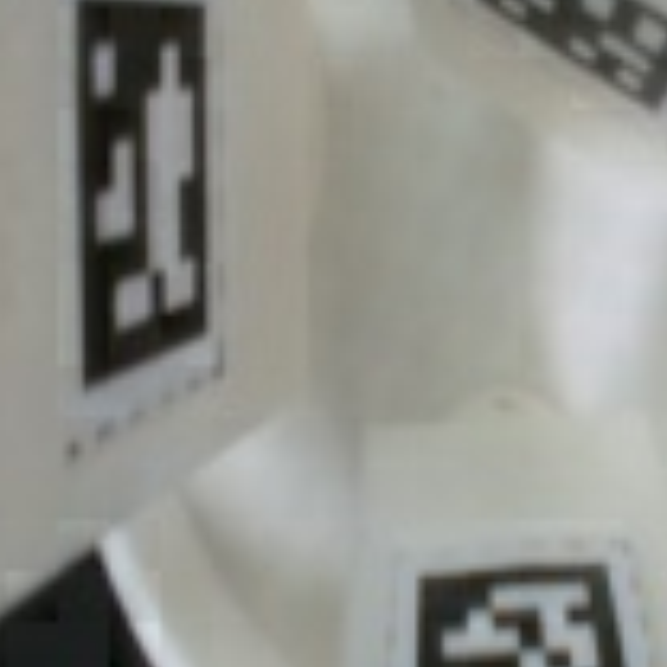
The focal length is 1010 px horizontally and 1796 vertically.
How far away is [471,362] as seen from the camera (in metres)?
0.154

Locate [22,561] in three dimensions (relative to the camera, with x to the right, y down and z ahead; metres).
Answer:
(-0.025, 0.011, 0.088)

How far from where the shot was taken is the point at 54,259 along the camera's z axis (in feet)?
0.298

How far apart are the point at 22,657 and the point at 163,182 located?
98 mm

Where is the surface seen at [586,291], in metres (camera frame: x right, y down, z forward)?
(0.038, -0.004, 0.148)

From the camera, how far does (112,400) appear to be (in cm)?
9.7

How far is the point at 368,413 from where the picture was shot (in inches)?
6.22

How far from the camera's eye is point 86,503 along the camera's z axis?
9.4 cm

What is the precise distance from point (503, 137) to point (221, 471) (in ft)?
0.169

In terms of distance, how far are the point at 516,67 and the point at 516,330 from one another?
0.037m

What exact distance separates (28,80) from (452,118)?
7.6cm

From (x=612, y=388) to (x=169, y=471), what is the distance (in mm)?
72

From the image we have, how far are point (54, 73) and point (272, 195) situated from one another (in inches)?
1.38

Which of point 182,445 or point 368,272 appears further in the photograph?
point 368,272

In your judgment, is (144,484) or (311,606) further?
(311,606)

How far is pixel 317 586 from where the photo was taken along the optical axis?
159mm

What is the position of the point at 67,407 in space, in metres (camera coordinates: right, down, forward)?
(-0.023, 0.004, 0.092)

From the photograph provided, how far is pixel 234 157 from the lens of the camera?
0.115 meters

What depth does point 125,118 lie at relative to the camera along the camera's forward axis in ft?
0.324

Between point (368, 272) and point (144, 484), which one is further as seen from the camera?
point (368, 272)

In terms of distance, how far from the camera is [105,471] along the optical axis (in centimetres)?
9.7
